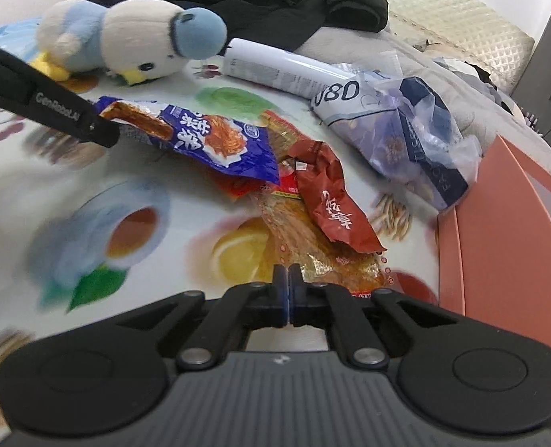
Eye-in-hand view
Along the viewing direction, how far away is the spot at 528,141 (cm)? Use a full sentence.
From the lens, the spot at 528,141 is about 50.9 cm away.
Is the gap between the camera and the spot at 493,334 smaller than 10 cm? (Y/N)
Y.
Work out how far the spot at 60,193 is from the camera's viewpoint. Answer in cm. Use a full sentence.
The distance between the lens and the spot at 60,193 is 18.3 cm.
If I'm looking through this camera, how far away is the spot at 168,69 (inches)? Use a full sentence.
The spot at 168,69 has a depth from the camera of 12.2 in.
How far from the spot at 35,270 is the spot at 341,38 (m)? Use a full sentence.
The distance from the spot at 341,38 to the spot at 35,270 is 0.576 m.
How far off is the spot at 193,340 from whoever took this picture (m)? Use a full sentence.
The distance between the lens and the spot at 193,340 is 0.064 m.
